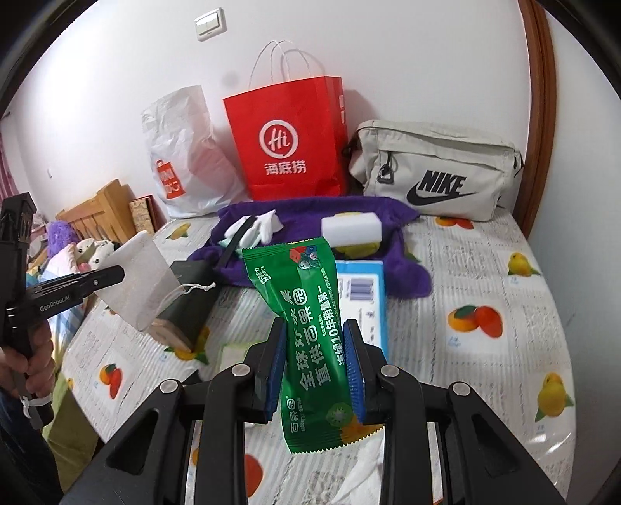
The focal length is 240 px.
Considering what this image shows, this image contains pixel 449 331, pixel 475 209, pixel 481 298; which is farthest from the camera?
pixel 475 209

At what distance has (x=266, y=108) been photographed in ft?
1.28

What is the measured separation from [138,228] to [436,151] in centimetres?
111.1

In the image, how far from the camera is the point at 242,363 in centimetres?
8.0

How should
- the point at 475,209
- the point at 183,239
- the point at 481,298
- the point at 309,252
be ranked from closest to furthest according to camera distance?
the point at 309,252 < the point at 481,298 < the point at 475,209 < the point at 183,239

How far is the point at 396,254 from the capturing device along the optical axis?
0.31 metres

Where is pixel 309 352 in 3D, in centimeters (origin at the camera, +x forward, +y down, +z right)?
(10.9, 4.2, -0.3)

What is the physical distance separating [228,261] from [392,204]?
310 millimetres

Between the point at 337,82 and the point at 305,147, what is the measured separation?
0.522 feet

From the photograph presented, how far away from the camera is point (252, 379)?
0.244 ft

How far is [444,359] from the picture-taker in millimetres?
228

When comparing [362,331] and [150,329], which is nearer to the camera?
[362,331]

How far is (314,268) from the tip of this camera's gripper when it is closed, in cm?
3.4

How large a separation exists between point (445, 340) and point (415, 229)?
0.745ft

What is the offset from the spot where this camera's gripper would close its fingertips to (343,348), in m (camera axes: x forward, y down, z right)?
(-0.019, 0.004, 0.012)

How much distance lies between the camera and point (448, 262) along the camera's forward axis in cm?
33.9

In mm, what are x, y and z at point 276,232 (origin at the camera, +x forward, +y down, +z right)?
(446, -59, -74)

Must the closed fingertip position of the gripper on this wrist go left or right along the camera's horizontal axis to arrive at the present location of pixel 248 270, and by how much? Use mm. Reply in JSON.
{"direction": "left", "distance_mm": 39}

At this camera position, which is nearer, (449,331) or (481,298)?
(449,331)

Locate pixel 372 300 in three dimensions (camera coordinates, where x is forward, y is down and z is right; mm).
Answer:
(238, 37, 58)

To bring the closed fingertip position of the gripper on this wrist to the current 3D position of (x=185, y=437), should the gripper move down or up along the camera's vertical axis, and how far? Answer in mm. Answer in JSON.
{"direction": "down", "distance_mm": 19}

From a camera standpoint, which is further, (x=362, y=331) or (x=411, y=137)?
(x=411, y=137)

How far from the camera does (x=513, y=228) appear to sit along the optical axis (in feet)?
1.25

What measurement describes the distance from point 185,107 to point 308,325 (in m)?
0.52

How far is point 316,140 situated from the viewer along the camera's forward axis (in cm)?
41.5

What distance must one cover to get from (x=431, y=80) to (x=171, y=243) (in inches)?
27.80

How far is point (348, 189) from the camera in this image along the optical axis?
0.52 meters
